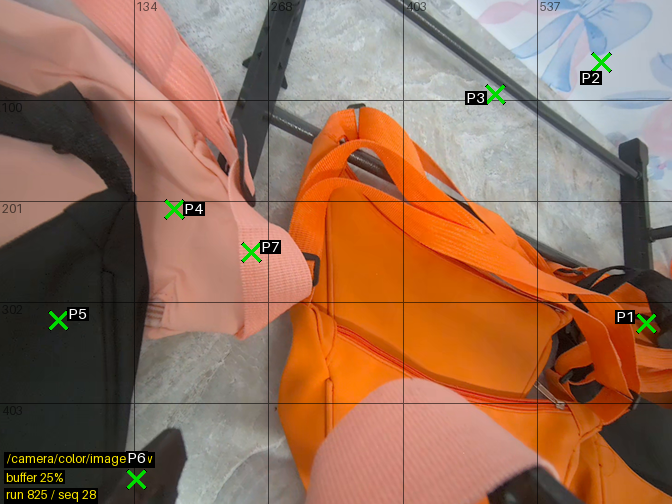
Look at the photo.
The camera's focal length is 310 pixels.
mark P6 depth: 7.1 centimeters
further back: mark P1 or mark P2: mark P2
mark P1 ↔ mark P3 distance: 32.3 centimeters
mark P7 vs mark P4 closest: mark P7
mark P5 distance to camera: 14.0 centimeters
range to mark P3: 39.3 centimeters
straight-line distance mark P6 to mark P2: 63.5 centimeters
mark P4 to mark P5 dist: 7.9 centimeters
